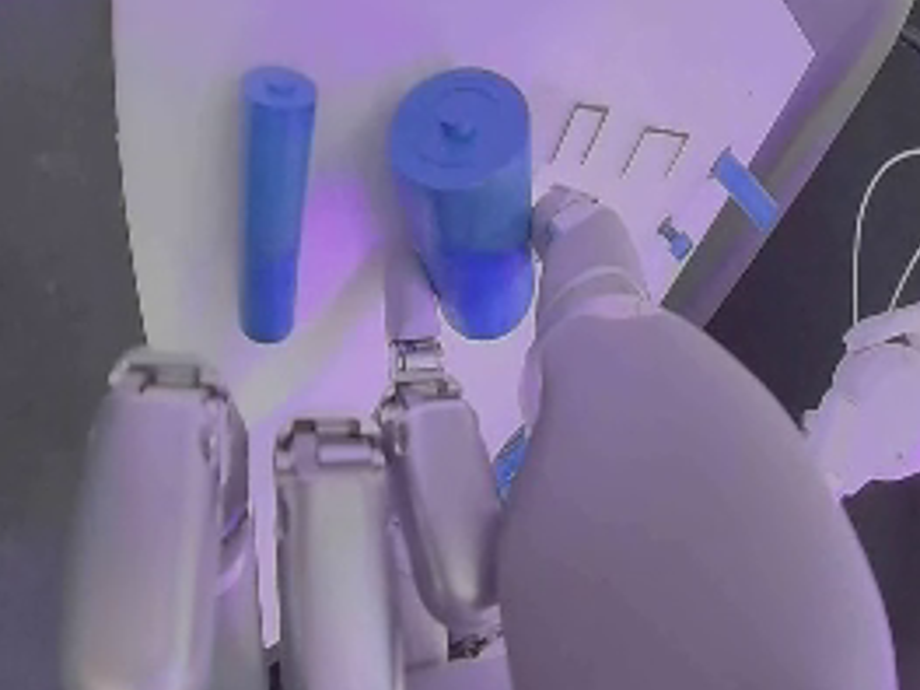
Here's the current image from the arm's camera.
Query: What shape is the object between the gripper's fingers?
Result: It is a cylinder.
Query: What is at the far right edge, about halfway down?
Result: It is part of a pale, robot-like device with a thin white cable looping above it.
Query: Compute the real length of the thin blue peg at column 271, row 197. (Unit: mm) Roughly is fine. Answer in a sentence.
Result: The maximum extent of the thin blue peg at column 271, row 197 is roughly 49 millimetres.
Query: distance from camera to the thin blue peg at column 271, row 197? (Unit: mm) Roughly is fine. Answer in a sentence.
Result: The distance between the lens and the thin blue peg at column 271, row 197 is 80 millimetres.
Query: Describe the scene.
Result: A robotic hand with metallic fingers reaches over a pale, purple-tinted surface and closes around a thick blue cylinder. A thinner blue cylinder stands to the left, and some small blue pieces and two bracket-shaped outlines are to the right. The area around the surface is dark.
